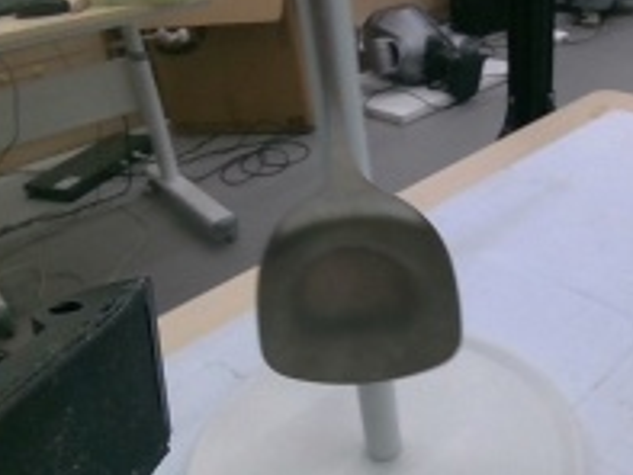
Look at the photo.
From the viewpoint of this shot, is the spot at pixel <213, 235> under 3 metres away? Format: JSON -> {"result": true}
The spot at pixel <371, 107> — depth, in meters? Format: JSON -> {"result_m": 2.58}
camera to the spot at pixel <499, 78> distance pls
Give it in meters. Format: JSON -> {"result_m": 2.74}
Quick one: depth of the spot at pixel <56, 181>, in meters? Format: JSON -> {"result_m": 2.32}
Between the spot at pixel <213, 235> and the spot at pixel <187, 341>, how far is it, in meters? Format: JSON -> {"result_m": 1.43}
i need the depth for the spot at pixel <502, 197>
Give it in meters. Format: JSON -> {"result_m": 0.60}
Estimate the distance from the camera to the spot at pixel <187, 377>. Give it in meters. Format: JSON -> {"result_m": 0.46}
